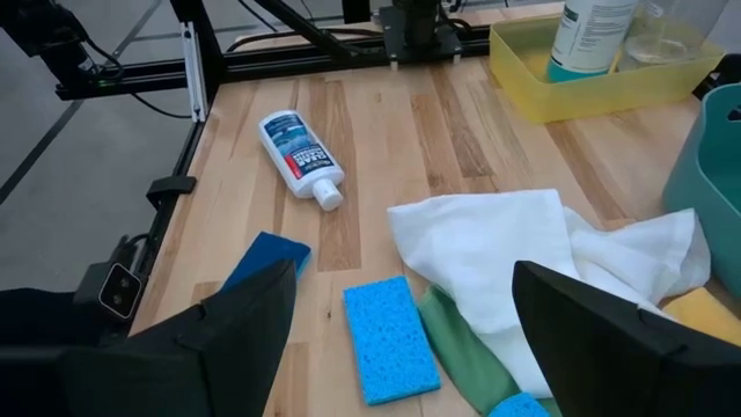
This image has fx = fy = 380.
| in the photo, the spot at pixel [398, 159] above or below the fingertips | Above |
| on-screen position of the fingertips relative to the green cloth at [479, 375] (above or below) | Above |
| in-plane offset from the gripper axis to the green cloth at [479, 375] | Right: 3.2 in / down: 7.2 in |
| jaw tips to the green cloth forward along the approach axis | 5.9 in |
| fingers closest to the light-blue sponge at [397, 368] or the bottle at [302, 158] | The light-blue sponge |
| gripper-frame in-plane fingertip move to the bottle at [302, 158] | Left: 3.8 in / down: 1.8 in |
